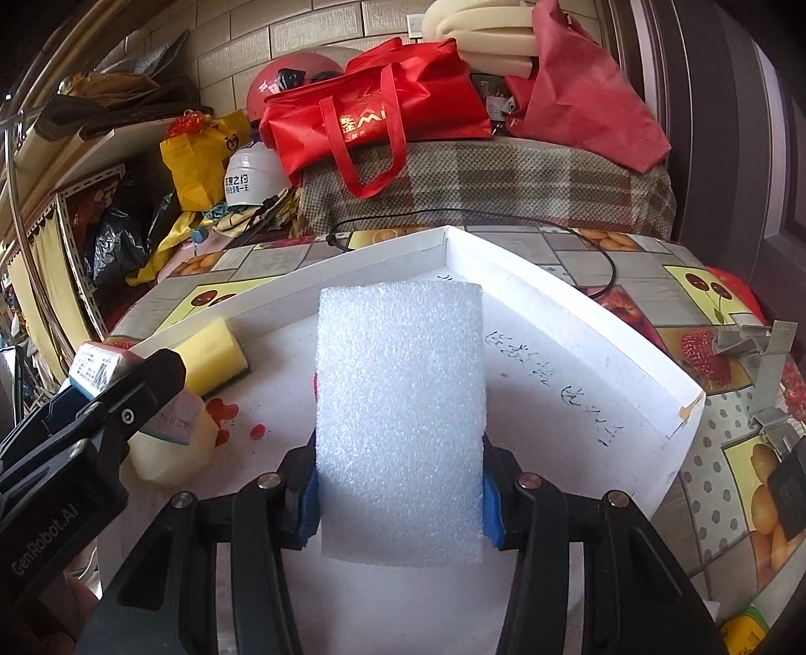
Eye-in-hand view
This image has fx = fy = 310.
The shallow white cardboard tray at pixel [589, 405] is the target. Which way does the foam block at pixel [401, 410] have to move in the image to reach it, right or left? Right.
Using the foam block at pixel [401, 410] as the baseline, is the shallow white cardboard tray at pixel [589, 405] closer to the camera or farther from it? Farther.
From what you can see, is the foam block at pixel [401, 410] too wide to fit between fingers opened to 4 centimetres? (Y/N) Y.
